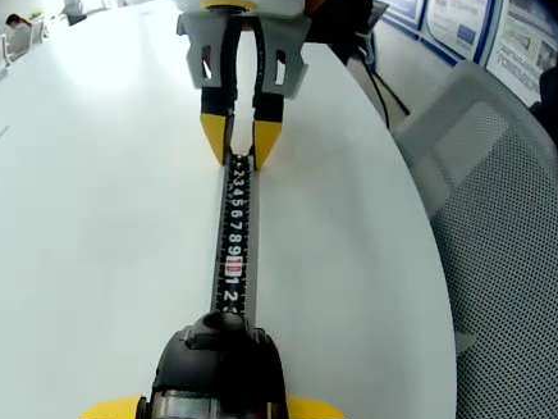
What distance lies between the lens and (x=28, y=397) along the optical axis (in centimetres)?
8.8

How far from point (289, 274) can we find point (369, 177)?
0.135 m

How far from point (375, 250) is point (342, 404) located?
0.115m

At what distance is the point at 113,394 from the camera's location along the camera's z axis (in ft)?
0.362

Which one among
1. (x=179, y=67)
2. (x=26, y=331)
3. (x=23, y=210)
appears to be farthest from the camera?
(x=179, y=67)

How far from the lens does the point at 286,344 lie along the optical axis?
14.9 centimetres

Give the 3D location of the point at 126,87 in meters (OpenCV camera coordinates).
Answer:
(-0.214, -0.197, 0.334)

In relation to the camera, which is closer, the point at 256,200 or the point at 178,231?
the point at 178,231

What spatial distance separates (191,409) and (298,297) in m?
0.116

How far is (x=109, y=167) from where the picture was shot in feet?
0.737

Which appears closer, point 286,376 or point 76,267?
point 286,376

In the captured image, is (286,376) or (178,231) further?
(178,231)

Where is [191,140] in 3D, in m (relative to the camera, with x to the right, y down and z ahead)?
(-0.084, -0.072, 0.256)

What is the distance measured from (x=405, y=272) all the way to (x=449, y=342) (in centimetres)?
6.9

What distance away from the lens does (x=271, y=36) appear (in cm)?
16.4

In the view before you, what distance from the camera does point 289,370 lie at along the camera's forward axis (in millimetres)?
139

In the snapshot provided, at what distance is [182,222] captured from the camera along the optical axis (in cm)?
19.3

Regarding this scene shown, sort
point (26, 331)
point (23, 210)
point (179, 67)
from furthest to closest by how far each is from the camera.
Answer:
point (179, 67) → point (23, 210) → point (26, 331)

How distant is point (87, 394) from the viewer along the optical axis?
0.106 meters

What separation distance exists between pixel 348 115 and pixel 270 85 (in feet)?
0.556

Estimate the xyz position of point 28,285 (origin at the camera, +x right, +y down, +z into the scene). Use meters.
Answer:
(-0.195, 0.050, 0.140)

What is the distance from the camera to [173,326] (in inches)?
5.71

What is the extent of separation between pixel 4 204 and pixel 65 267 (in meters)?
0.152
